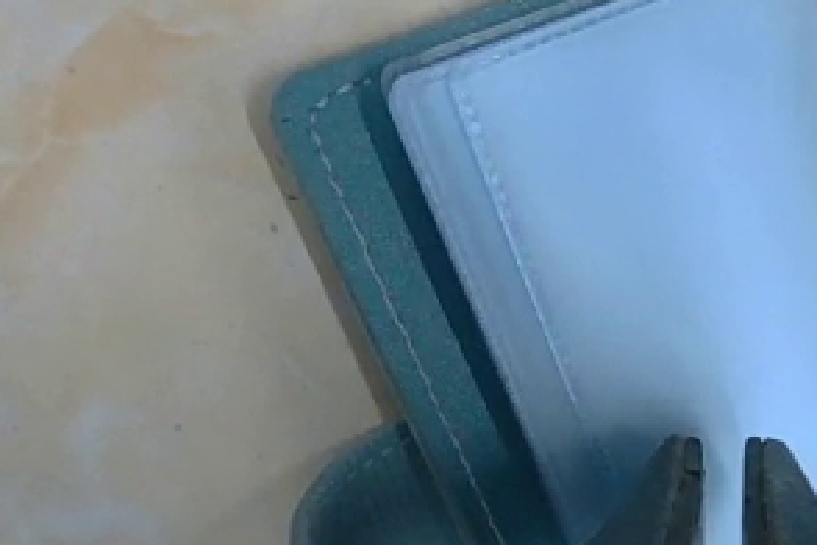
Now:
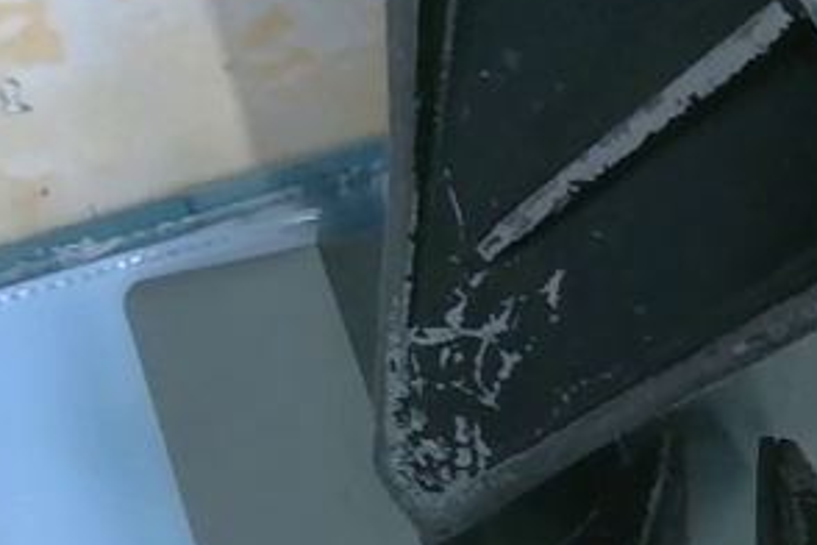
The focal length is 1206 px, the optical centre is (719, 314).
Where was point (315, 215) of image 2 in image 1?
out of view
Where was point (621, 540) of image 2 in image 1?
on the gripper
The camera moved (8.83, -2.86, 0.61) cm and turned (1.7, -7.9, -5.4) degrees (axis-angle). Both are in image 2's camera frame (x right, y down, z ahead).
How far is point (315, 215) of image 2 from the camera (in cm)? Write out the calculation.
In image 1: out of view, so can't triangulate
Depth by eye ≈ 14.8 cm
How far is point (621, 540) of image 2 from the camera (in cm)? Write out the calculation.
In image 1: it moves with the camera, so can't triangulate
Depth by eye ≈ 10.7 cm
